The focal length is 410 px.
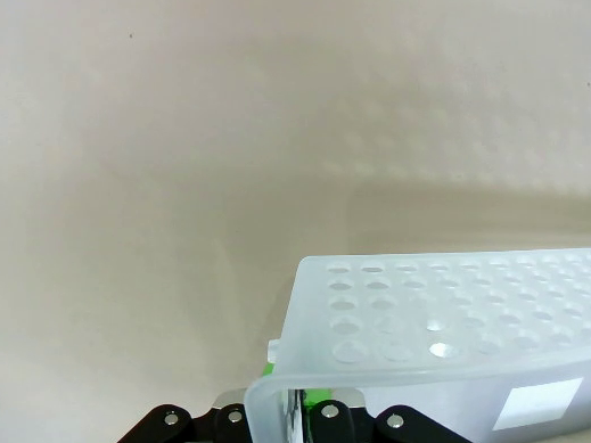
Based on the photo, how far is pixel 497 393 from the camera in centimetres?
19.1

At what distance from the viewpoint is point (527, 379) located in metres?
0.186

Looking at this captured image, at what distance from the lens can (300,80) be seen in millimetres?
143

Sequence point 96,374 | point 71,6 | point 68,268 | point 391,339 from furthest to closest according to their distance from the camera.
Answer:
1. point 96,374
2. point 68,268
3. point 71,6
4. point 391,339

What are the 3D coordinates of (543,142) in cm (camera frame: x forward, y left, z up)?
(14.2, -9.9, 3.2)

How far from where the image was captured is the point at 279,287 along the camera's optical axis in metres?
0.178

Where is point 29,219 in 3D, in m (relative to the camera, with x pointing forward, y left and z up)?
(0.179, 0.135, 0.003)

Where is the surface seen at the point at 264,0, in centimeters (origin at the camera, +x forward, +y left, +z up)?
(13.2, 1.0, 7.9)

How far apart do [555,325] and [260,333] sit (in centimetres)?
13.1

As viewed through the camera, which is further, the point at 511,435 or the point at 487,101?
the point at 511,435

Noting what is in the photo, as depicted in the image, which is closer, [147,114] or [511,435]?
[147,114]

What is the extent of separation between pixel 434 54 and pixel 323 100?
4.4 cm

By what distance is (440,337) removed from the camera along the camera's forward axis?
0.325ft

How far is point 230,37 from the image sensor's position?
13.9 centimetres

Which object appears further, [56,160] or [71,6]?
[56,160]

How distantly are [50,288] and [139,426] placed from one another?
0.145 meters

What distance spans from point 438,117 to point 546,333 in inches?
3.33

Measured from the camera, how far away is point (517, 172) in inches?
5.83

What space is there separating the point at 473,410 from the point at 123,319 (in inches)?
7.72

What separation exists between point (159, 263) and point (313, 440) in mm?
122

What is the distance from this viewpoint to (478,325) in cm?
10.2

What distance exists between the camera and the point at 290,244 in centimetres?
17.0

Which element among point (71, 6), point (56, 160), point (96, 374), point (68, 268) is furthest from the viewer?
point (96, 374)
